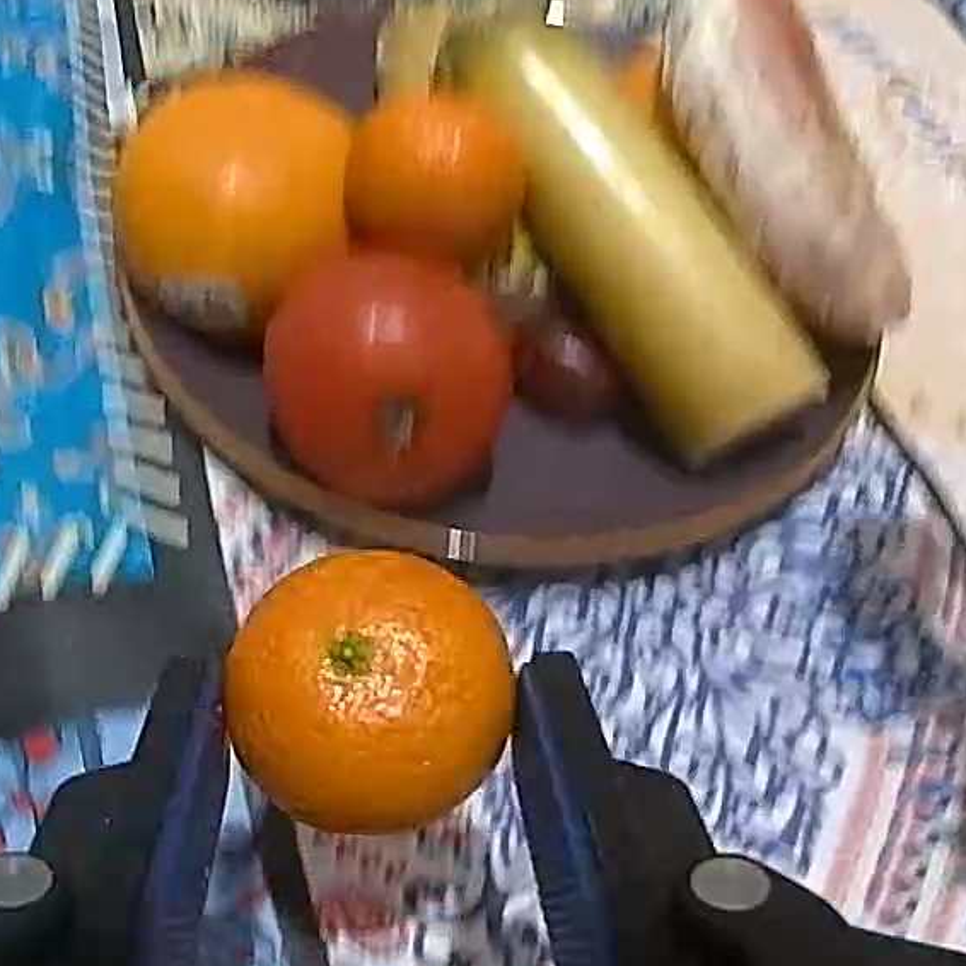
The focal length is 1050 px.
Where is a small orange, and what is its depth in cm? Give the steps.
Pixel: (367, 692)
Opposite edges: (226, 692), (512, 692)
Apparent span = 512 - 226 = 286 px
Actual span ≈ 3.2 cm
Depth = focal length · actual span / apparent span = 1050 · 3.2 / 286 = 11.7 cm
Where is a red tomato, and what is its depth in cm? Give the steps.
Pixel: (386, 360)
Opposite edges: (267, 334), (501, 419)
Apparent span = √((501 - 267)² + (419 - 334)²) = 249 px
Actual span ≈ 4.7 cm
Depth = focal length · actual span / apparent span = 1050 · 4.7 / 249 = 19.8 cm
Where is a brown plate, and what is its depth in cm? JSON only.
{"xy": [565, 499], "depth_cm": 22.1}
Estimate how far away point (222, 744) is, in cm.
11.4
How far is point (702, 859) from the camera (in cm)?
8.5
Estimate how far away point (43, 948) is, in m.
0.072
